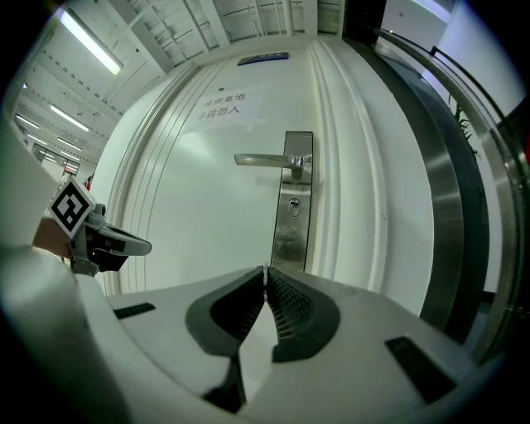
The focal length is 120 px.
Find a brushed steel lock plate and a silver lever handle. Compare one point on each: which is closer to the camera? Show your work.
Brushed steel lock plate: at (291, 233), depth ≈ 24.7 cm
Silver lever handle: at (261, 159), depth ≈ 22.4 cm
Depths: 22.4 < 24.7
Closer: silver lever handle
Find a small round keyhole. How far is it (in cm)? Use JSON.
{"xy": [293, 206], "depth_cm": 25.5}
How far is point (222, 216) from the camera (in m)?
0.292
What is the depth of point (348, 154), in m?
0.220
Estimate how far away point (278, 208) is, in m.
0.264
